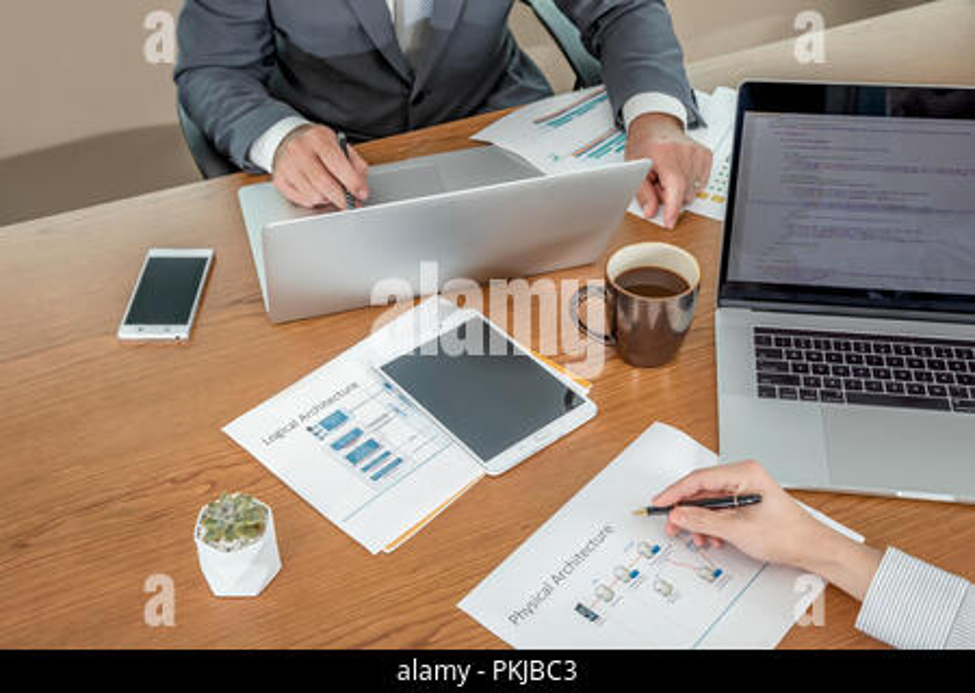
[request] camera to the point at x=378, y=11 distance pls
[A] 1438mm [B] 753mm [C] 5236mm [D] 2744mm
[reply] [A] 1438mm
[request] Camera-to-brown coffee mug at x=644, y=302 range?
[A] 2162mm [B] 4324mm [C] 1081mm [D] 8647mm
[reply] [C] 1081mm
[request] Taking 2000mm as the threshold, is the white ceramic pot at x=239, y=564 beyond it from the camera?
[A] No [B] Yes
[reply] [A] No
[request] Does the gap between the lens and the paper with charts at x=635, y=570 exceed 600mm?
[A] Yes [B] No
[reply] [A] Yes
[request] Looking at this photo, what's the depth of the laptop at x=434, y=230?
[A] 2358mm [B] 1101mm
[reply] [B] 1101mm
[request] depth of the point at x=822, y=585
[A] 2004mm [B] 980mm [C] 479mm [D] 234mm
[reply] [B] 980mm
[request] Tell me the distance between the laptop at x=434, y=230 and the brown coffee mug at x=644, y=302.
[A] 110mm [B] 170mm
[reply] [B] 170mm
